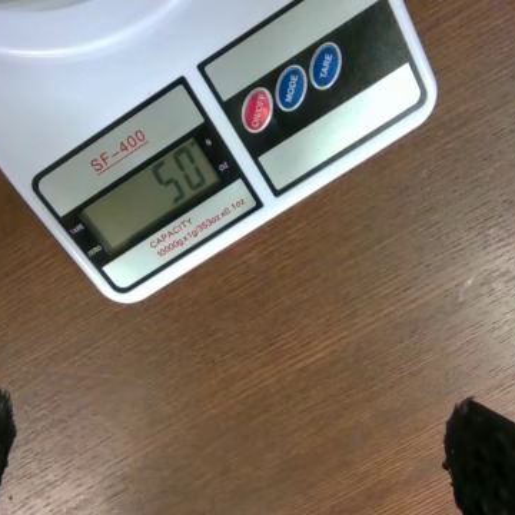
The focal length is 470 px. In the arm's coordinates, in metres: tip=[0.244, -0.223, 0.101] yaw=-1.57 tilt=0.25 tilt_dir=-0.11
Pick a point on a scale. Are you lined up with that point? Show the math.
Scale: at (166, 115)
Where the gripper would land: (228, 283)
Offset right in the picture: about -0.023 m
Offset up in the picture: about 0.069 m
Picture right, in the arm's axes = (cos(yaw), sin(yaw)) = (cos(-1.57), sin(-1.57)) = (0.001, -1.000)
Picture up, in the arm's axes = (-sin(yaw), cos(yaw)) = (1.000, 0.001)
Move = offset right * picture right + offset up * picture up = -0.023 * (0.001, -1.000) + 0.069 * (1.000, 0.001) = (0.069, 0.023) m
Goal = tip + move = (0.244, -0.223) + (0.069, 0.023) = (0.313, -0.200) m
Distance to move = sqrt(0.069^2 + 0.023^2) = 0.073 m
Lined up (within 0.02 m)? 0.073 >= 0.02, so no
